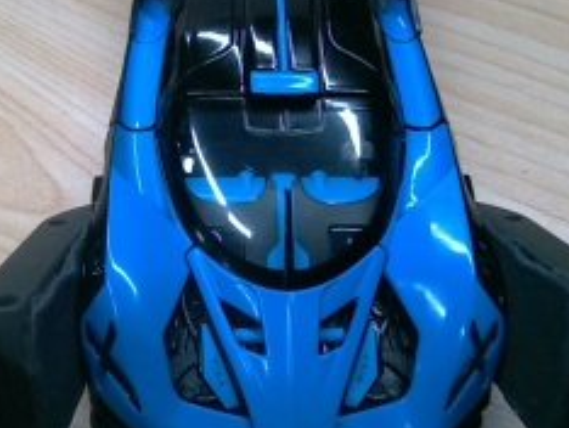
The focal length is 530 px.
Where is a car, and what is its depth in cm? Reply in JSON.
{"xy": [290, 319], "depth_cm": 6.9}
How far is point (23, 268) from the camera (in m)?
0.07
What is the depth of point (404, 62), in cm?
9.0
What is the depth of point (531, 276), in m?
0.07
